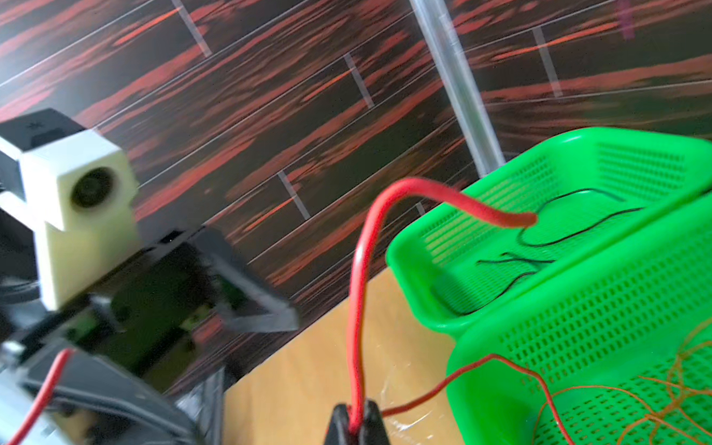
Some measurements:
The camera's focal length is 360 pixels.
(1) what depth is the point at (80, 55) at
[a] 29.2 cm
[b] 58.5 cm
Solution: [b]
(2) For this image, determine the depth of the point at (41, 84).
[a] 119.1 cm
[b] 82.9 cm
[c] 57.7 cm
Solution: [c]
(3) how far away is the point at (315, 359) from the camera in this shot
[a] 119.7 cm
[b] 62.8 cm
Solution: [b]
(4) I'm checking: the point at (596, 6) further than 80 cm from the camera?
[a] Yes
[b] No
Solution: [b]
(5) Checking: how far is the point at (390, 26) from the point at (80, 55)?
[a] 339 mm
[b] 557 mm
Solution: [b]
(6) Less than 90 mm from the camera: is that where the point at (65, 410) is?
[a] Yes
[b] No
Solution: [b]
